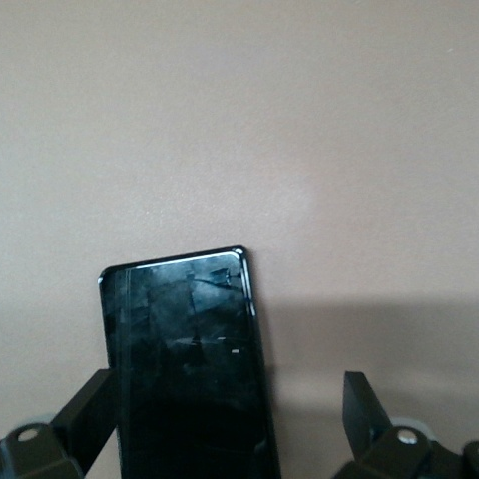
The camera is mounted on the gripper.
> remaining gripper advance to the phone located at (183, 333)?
The phone located at (183, 333) is 0.6 in ahead.
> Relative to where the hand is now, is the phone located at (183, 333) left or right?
Left, I think.
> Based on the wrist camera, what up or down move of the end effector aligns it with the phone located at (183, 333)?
Estimate: 0.6 in up.
